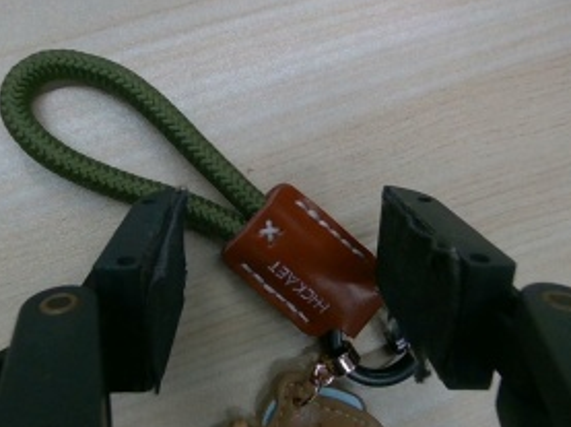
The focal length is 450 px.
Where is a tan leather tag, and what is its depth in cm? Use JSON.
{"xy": [293, 254], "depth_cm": 10.8}
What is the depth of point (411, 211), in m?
0.083
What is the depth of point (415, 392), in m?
0.122
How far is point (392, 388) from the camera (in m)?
0.122
